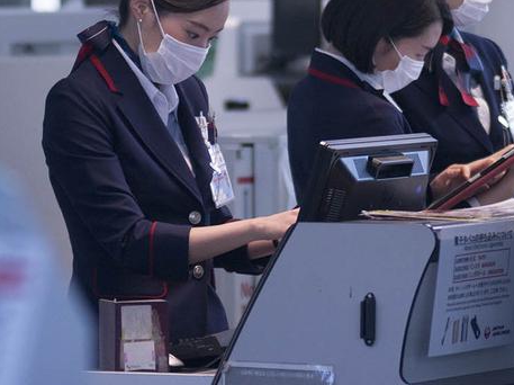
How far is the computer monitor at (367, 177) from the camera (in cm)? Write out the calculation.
Edges: (307, 186), (430, 176)
True size ~ 22.4 cm
Apparent size = sqrt((430 - 307)**2 + (186 - 176)**2) = 123 px
Focal length ~ 2710 px
Depth = focal length * true size / apparent size = 2710 * 22.4 / 123 = 493.5 cm
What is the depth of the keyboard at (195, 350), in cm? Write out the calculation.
Edges: (169, 354), (226, 345)
True size ~ 10.9 cm
Apparent size = sqrt((226 - 169)**2 + (354 - 345)**2) = 58 px
Depth = focal length * true size / apparent size = 2710 * 10.9 / 58 = 509.3 cm
